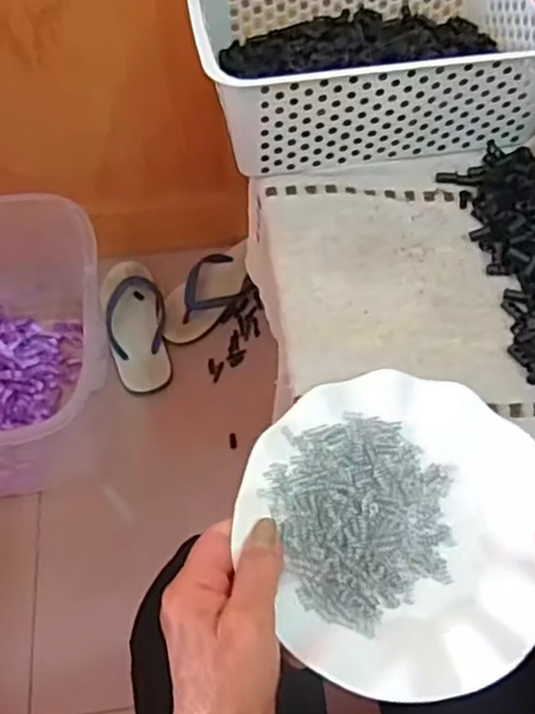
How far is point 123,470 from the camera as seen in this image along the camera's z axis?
1.038m

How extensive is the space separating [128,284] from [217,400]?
23.8 centimetres

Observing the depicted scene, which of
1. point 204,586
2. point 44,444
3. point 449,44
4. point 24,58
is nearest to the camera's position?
point 204,586

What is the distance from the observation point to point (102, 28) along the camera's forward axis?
80.6 centimetres

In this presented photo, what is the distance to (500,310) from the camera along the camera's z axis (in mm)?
529

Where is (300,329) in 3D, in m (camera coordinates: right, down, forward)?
(0.025, -0.021, 0.523)

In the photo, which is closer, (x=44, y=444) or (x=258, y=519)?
(x=258, y=519)

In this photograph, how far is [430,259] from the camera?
557mm

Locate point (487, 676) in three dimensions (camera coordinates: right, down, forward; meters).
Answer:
(0.114, 0.165, 0.357)

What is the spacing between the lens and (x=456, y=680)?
358 millimetres

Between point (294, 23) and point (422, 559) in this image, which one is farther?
point (294, 23)

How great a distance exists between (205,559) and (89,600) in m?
0.661

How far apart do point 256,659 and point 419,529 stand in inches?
5.00

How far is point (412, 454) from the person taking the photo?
0.434m

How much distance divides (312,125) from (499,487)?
1.033 feet

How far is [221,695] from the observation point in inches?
13.13

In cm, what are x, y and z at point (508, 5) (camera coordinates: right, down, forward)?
(22.7, -33.0, 63.6)

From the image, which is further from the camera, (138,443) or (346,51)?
(138,443)

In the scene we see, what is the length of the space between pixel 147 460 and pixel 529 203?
0.699m

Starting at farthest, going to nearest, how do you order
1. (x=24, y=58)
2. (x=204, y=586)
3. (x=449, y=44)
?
(x=24, y=58) > (x=449, y=44) > (x=204, y=586)

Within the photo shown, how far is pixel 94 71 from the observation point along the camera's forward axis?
0.868 meters

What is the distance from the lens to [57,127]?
3.149 feet

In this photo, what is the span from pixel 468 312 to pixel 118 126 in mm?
632
